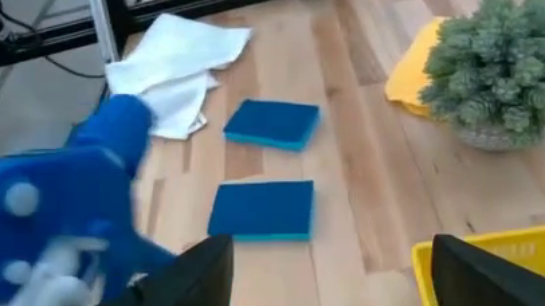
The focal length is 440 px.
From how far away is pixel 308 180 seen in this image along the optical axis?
47.5 centimetres

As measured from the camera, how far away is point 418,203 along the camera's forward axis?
0.421 metres

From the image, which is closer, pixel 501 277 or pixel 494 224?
pixel 501 277

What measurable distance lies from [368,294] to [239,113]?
0.942ft

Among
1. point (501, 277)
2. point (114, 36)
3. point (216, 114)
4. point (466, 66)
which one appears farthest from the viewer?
point (114, 36)

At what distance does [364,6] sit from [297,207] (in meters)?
0.408

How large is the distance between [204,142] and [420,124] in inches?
10.37

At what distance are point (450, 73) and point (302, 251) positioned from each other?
21.3 cm

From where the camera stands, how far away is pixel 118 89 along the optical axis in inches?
24.07

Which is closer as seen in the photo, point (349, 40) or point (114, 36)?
point (349, 40)

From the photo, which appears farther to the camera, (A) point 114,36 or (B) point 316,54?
(A) point 114,36

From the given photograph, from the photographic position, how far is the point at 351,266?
1.284ft

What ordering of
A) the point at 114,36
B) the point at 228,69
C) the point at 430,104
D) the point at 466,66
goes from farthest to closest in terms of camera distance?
1. the point at 114,36
2. the point at 228,69
3. the point at 430,104
4. the point at 466,66

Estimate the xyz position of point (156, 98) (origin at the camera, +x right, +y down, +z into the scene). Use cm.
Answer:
(-15.6, -7.3, 60.4)

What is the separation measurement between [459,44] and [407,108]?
0.495 ft

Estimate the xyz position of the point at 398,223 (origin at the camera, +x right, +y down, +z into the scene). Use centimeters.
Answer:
(12.0, 6.7, 41.1)

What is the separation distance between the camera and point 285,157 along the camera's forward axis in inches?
19.94

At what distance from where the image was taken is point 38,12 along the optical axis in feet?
10.134

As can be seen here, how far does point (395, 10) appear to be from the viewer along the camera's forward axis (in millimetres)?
672

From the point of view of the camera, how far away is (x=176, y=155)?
1.819 feet

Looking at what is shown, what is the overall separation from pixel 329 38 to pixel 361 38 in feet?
0.160

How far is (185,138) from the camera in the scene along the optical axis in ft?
1.875

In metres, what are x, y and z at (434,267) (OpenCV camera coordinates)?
(0.038, 0.027, 0.100)
